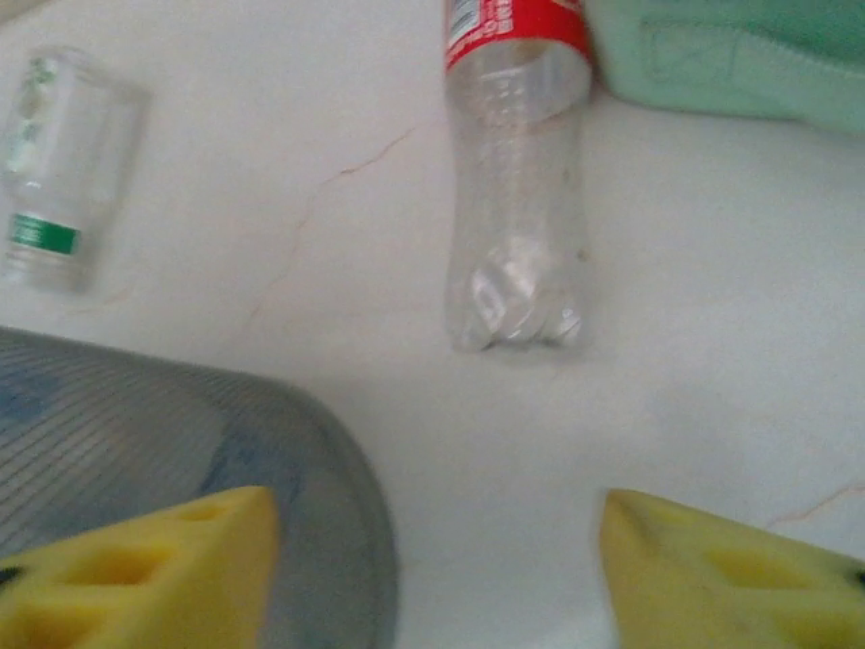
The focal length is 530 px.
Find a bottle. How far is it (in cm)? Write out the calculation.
Pixel: (518, 70)
Endpoints: (457, 175), (577, 175)
Span in pixels = 577 - 457 = 120 px
Real span ~ 4.7 cm
Depth = focal length * real span / span in pixels = 530 * 4.7 / 120 = 20.8 cm
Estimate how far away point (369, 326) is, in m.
0.28
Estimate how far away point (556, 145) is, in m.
0.20
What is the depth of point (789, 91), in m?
0.17
